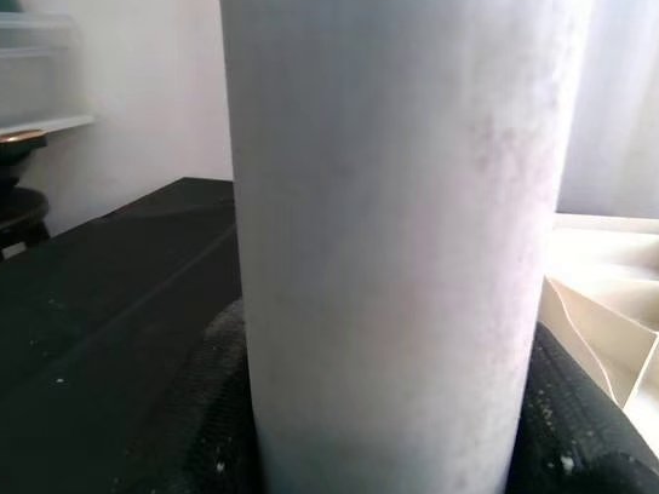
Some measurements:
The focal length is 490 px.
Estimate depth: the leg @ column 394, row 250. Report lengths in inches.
2.0 inches

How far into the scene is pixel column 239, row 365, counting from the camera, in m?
0.067 meters

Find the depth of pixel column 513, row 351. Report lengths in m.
0.056 meters

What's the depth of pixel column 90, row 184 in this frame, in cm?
84.9 centimeters

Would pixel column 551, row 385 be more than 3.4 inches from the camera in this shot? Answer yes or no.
no

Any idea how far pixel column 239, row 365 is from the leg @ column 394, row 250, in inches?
1.2 inches

